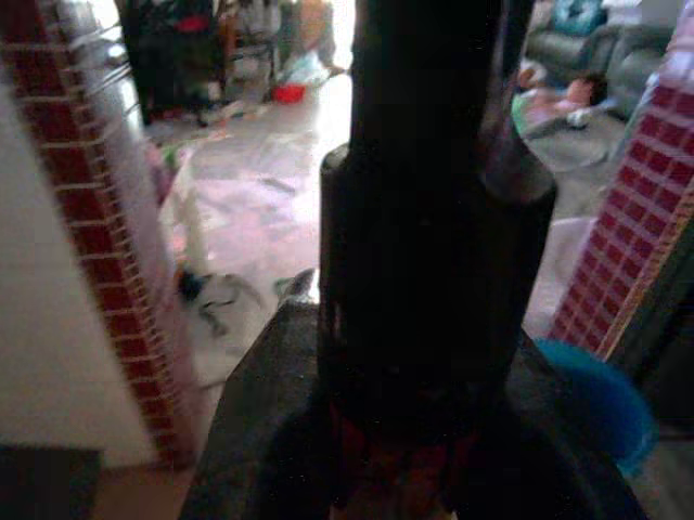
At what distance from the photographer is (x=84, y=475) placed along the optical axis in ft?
2.685

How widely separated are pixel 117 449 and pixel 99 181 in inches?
23.18

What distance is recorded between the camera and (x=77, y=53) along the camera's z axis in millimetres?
455

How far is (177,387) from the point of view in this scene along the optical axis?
77.6cm

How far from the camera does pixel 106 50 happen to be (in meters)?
0.541

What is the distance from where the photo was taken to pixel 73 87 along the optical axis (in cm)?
46.0

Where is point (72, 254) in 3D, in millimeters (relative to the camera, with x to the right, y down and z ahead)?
(-365, -2, 577)

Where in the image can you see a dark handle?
[429, 237]

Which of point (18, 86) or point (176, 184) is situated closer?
point (18, 86)

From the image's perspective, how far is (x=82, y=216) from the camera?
1.777ft

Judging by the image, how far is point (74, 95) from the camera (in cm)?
46.5

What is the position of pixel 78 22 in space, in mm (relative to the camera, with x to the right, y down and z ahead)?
(-286, -245, 465)

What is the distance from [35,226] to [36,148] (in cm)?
11.1

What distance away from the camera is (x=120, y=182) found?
55.9cm

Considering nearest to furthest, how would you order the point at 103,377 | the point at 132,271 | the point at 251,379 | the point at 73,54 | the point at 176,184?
the point at 251,379, the point at 73,54, the point at 132,271, the point at 103,377, the point at 176,184

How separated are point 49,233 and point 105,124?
0.162 m

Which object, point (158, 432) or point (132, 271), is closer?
point (132, 271)

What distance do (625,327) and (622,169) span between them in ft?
1.029
